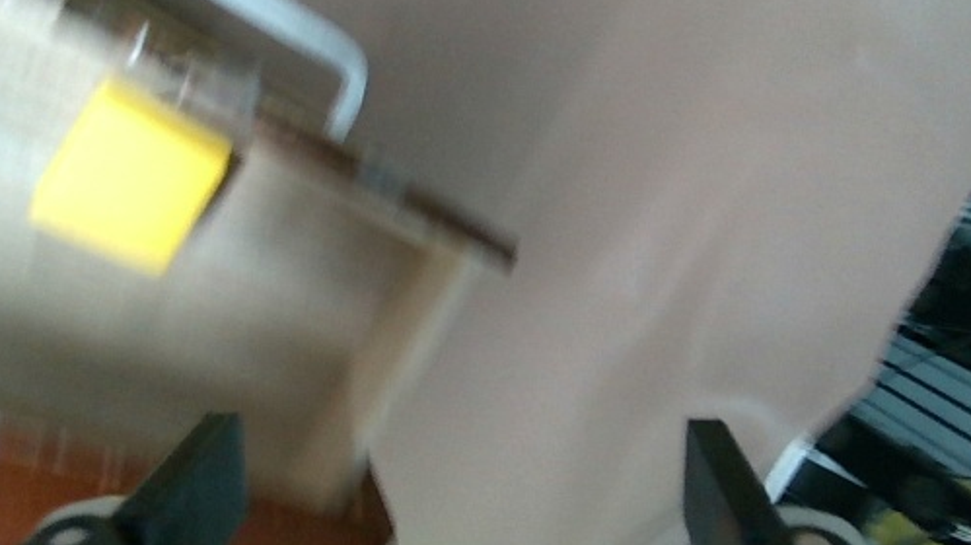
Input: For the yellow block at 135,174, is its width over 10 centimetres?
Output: No.
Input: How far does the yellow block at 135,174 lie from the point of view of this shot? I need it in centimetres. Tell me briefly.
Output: Around 29.2 centimetres.
